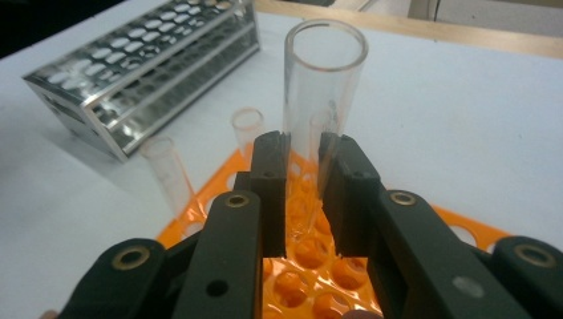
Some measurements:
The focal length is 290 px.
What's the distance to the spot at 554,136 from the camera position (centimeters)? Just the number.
25.8
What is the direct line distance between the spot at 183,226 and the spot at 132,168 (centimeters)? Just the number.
15.1
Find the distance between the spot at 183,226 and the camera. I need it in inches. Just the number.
6.5
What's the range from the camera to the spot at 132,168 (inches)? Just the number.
11.1
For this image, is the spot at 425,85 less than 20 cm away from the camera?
No
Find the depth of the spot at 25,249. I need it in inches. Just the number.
9.2
